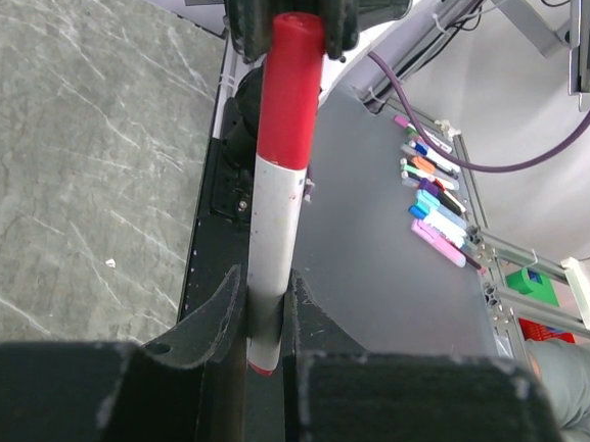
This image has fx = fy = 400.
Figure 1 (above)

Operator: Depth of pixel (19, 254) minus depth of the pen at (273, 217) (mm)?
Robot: 237 mm
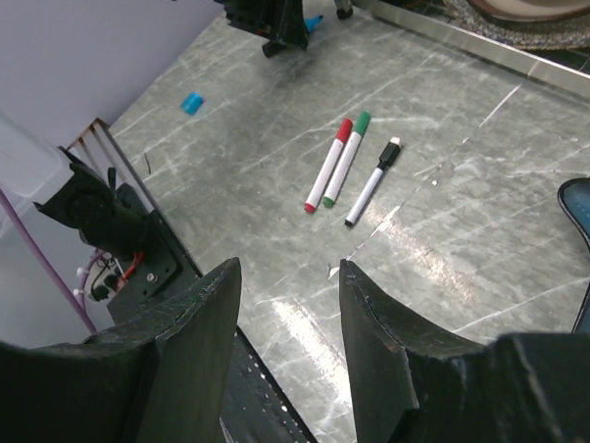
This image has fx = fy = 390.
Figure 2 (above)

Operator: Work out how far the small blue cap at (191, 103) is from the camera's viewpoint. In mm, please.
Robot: 595 mm
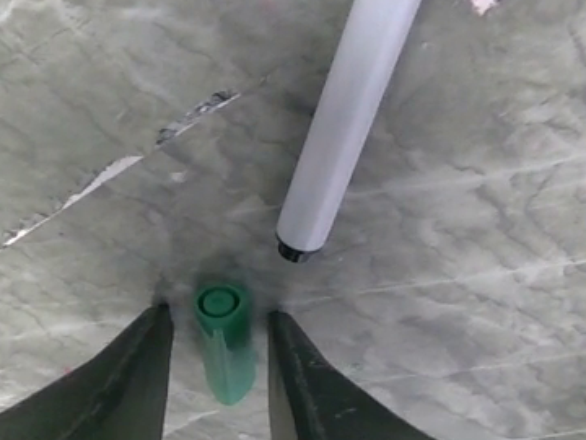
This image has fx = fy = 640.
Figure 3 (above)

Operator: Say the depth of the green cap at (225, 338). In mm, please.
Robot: 142 mm
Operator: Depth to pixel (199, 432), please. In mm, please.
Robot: 184 mm
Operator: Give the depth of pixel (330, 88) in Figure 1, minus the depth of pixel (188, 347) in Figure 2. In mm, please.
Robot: 339 mm
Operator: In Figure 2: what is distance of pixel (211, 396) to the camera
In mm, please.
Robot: 105 mm
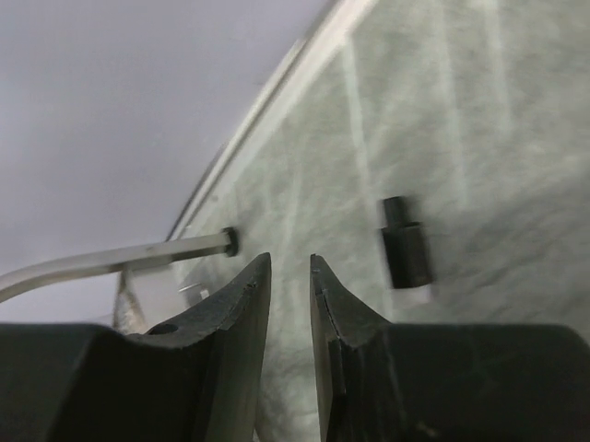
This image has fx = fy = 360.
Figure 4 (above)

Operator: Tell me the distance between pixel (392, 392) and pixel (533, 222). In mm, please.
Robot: 88 mm
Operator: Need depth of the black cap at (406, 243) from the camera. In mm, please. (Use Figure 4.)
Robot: 133 mm
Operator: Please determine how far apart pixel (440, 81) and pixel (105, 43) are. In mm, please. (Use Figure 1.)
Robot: 677 mm
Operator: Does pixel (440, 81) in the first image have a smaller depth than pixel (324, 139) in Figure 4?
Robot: no
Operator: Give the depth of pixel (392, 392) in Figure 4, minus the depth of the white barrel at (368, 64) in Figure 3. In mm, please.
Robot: -64 mm
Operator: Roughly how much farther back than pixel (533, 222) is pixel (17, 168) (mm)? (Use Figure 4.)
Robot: 141 mm
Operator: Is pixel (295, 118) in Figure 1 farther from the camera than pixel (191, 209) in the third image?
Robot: no
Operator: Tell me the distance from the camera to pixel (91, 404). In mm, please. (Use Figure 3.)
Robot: 86 mm
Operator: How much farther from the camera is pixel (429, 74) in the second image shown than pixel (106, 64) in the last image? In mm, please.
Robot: 261 mm
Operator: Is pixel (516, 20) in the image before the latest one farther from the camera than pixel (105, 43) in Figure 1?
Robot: no
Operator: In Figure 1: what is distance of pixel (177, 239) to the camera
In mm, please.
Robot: 431 mm
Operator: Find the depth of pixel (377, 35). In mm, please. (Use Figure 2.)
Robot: 503 mm
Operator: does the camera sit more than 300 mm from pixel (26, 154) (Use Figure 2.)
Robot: yes
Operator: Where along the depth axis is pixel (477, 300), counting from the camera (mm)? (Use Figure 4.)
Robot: 118 mm
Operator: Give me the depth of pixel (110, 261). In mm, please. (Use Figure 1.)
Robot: 382 mm
